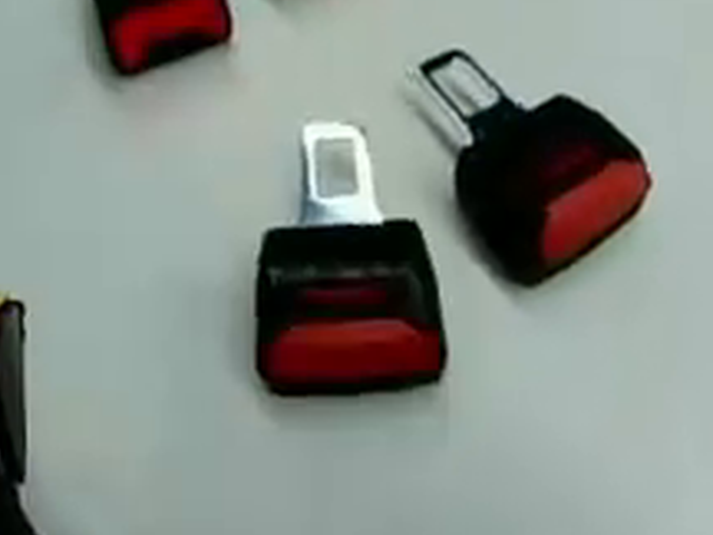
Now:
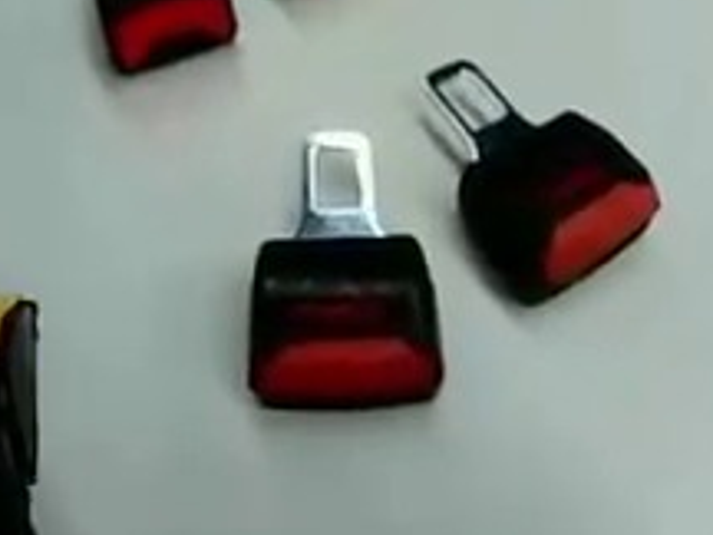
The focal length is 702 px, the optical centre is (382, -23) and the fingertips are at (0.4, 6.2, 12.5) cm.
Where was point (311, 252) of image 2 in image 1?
[313, 239]
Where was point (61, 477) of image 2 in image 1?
[61, 472]
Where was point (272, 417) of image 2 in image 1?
[281, 402]
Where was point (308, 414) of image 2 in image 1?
[317, 398]
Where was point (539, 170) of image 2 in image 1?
[532, 153]
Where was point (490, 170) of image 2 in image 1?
[484, 154]
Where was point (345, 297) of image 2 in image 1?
[348, 281]
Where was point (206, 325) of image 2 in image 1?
[212, 313]
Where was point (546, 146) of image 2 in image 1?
[538, 130]
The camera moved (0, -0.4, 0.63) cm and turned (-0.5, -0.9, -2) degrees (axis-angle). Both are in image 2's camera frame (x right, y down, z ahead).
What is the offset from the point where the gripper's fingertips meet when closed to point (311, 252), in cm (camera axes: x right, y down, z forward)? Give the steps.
Match in image 1: (313, 239)
Lens distortion: noticeable, but triangulation still works here
With the camera's turn undone = (313, 239) rotated by (0.5, 0.9, 2) degrees = (315, 229)
Disparity in y = 229 − 252 = -23 px
Pixels from centre = 229 − (-23) = 252 px
Depth = (focal length × move down − pixels from centre × move ahead) ÷ disparity = (702 × (-0.4) − 252 × 0.63) ÷ (-23) = (-280.8 − 158.76) ÷ (-23) = -439.56 ÷ (-23) = 19.1 cm
Right of the camera ≈ -2.0 cm
Down from the camera ≈ 7.9 cm
From the fingertips = (right, down, depth) − fingertips = (-2.0, 7.9, 19.1) − (0.4, 6.2, 12.5) = (-2.4, 1.7, 6.6) cm
Between the fingers? no
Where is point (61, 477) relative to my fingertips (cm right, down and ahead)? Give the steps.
Match in image 1: (61, 472)
Lens distortion: too large to triangulate
Depth ≈ 14.7 cm
Right of the camera ≈ -9.2 cm
Down from the camera ≈ 14.3 cm
From the fingertips = (right, down, depth) − fingertips = (-9.2, 14.3, 14.7) − (0.4, 6.2, 12.5) = (-9.6, 8.1, 2.2) cm
Between the fingers? no
